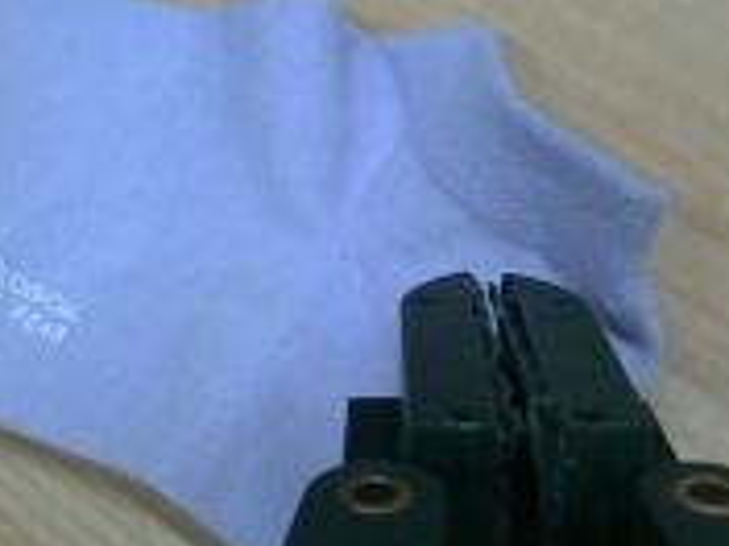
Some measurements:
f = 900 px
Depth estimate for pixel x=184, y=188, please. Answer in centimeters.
~13.4 cm
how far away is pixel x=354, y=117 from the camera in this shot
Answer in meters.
~0.135 m
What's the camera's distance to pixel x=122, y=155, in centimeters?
~14.1 cm
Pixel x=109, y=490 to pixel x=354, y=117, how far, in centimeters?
~6.4 cm
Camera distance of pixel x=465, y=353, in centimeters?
~8.9 cm
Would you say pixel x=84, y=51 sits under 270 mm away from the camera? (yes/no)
yes
